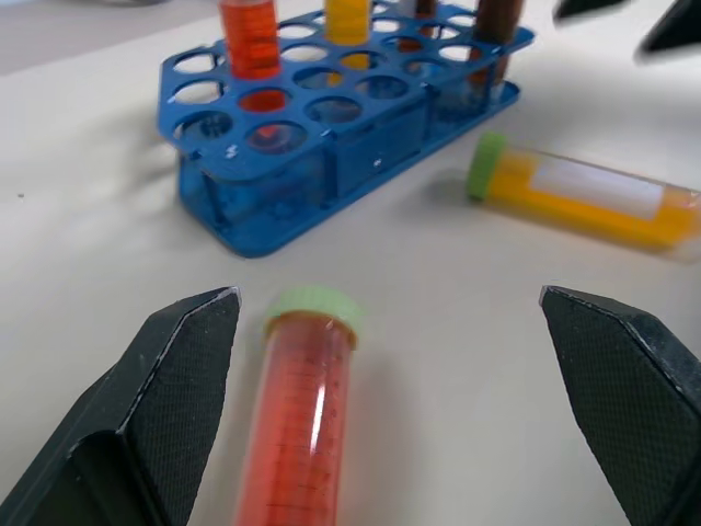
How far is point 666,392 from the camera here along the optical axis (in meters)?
0.062

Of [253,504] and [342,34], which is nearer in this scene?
[253,504]

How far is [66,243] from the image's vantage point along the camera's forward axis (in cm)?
21.3

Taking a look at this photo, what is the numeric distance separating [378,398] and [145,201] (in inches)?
6.64

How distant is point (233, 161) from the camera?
0.185 meters

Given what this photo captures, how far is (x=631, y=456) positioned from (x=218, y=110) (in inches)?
8.27

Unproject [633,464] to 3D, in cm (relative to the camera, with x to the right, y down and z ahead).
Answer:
(4.6, 3.2, 6.9)

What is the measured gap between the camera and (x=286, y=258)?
0.207m

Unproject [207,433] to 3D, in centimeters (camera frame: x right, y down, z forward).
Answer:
(-2.6, 3.1, 8.0)

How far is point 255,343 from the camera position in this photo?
0.566 ft

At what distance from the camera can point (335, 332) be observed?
0.474 ft

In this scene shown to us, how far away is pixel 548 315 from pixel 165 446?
8.3cm

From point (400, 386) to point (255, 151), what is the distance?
116mm

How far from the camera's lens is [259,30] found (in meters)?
0.218

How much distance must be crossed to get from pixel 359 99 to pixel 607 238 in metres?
0.141

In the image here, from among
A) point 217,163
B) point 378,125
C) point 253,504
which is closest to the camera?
point 253,504

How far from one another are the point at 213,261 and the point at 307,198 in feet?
0.186

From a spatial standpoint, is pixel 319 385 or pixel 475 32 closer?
pixel 319 385

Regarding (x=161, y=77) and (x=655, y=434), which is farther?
(x=161, y=77)

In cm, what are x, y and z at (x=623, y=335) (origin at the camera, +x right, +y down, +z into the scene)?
(4.6, 1.2, 7.2)

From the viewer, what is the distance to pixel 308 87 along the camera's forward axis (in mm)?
242

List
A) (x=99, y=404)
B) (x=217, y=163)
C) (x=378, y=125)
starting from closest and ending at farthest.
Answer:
(x=99, y=404), (x=217, y=163), (x=378, y=125)

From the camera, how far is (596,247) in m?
0.208
